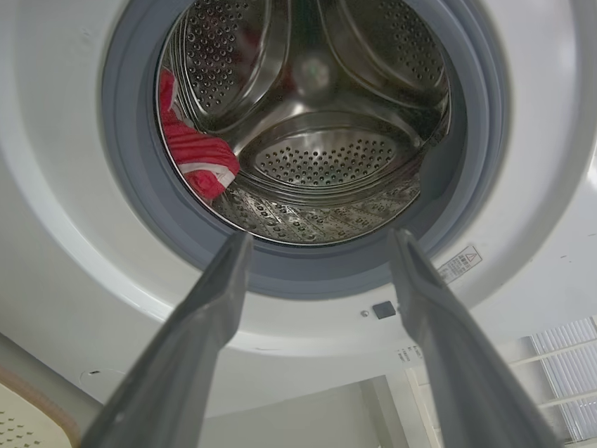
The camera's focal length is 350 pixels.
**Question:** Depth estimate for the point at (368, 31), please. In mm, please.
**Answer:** Its depth is about 574 mm.

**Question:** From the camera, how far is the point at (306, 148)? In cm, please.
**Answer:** About 71.9 cm from the camera.

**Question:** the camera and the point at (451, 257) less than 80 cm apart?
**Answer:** Yes.

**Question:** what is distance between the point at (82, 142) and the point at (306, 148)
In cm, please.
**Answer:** I'd say 45.7 cm.

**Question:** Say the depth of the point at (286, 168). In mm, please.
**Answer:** I'd estimate 749 mm.

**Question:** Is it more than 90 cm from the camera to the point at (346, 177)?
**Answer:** No.

